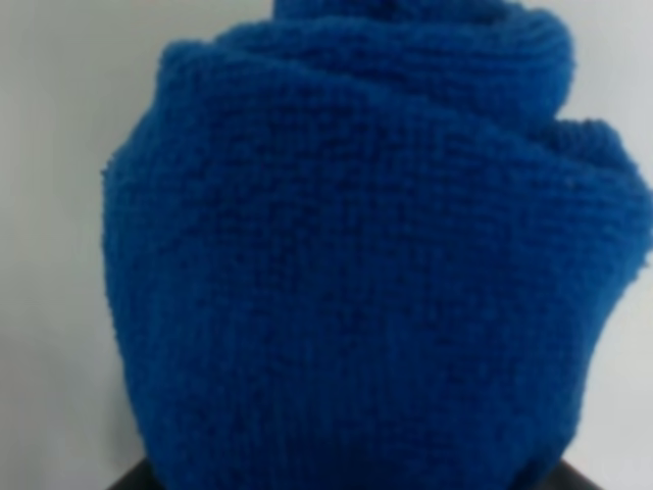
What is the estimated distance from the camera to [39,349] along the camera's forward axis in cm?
16.9

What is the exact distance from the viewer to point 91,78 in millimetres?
158

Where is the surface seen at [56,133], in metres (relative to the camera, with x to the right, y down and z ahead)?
(-0.069, -0.029, 0.160)

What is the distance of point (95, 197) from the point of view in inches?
6.40

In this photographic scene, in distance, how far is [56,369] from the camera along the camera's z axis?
6.67 inches

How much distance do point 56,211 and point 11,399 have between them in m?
0.054

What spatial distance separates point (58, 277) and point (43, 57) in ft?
0.184

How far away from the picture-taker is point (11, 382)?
0.170m

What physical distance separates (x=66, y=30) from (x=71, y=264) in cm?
6.0

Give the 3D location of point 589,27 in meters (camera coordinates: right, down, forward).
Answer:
(0.064, -0.054, 0.154)

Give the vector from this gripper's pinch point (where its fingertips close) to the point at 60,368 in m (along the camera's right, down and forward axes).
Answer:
(-0.075, 0.003, 0.049)

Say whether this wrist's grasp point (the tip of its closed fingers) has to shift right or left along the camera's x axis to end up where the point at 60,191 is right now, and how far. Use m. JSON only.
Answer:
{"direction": "left", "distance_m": 0.072}

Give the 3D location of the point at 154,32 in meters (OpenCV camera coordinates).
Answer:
(-0.044, -0.053, 0.157)

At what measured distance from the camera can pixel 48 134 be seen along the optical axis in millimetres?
160

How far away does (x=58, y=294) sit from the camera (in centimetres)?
16.6

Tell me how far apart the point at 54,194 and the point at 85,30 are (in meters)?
0.042

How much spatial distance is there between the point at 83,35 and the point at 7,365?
0.294ft

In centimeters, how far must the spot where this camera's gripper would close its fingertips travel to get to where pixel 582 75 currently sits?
10.1

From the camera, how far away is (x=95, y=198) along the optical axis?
163 millimetres

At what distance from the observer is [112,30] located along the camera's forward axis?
15.7 centimetres
